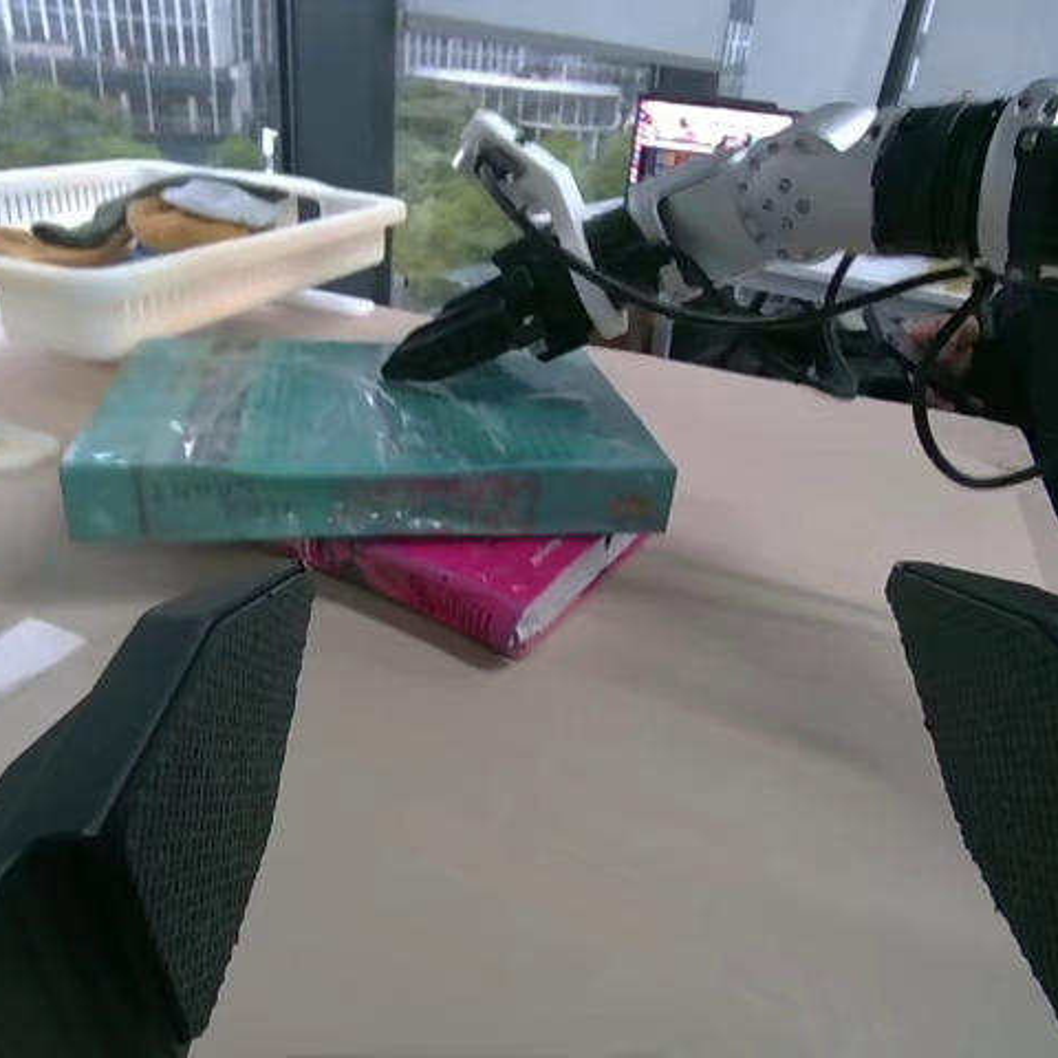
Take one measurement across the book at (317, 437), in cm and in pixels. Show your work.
Real size ≈ 23.8 cm
Opposite edges: (76, 437), (653, 437)
Size in pixels = 653 - 76 = 577 px
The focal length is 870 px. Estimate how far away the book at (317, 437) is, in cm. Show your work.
Depth = focal length × real size / size in pixels = 870 × 23.8 / 577 = 35.9 cm
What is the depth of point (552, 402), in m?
0.418
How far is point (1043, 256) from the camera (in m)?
0.298
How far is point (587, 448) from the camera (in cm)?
37.2
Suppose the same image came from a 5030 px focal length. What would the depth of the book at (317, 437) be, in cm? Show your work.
Depth = focal length × real size / size in pixels = 5030 × 23.8 / 577 = 207.5 cm
